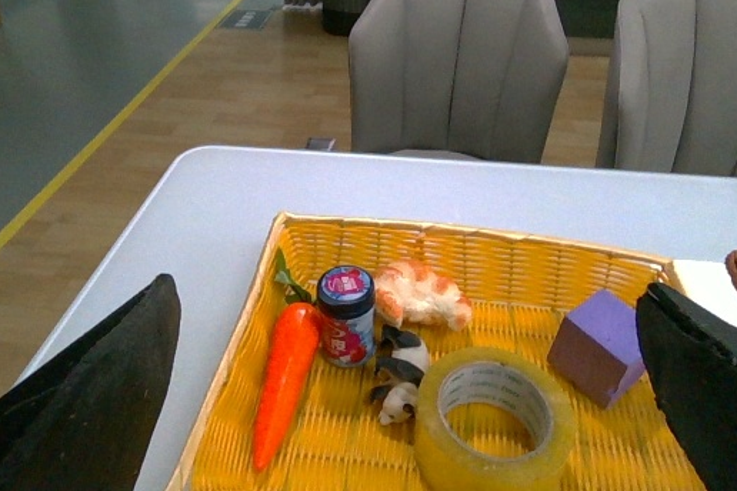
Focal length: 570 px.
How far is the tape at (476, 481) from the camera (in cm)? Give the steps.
Actual size ~ 10.8 cm
Edges: (414, 430), (574, 430)
Size in pixels = 574 - 414 = 160 px
Depth = focal length * actual size / size in pixels = 570 * 10.8 / 160 = 38.5 cm
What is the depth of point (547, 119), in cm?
103.5
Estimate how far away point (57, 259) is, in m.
1.690
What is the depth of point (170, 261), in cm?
63.3
